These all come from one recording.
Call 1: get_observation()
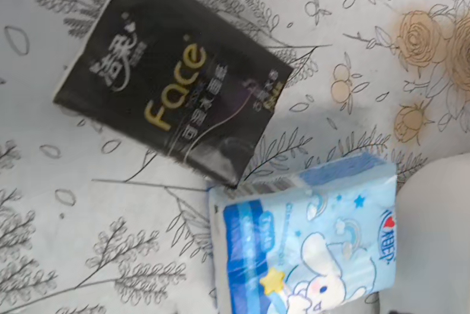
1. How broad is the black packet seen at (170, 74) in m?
about 0.061 m
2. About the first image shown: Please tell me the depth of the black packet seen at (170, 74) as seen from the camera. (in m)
about 0.122 m
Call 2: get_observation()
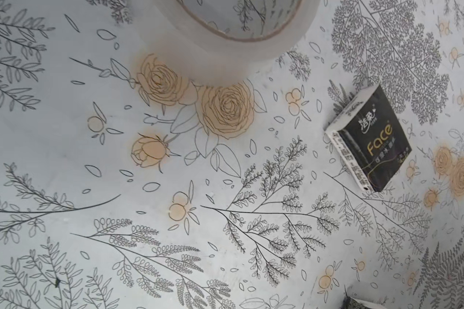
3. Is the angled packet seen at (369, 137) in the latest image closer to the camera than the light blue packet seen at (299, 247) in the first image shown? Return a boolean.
false
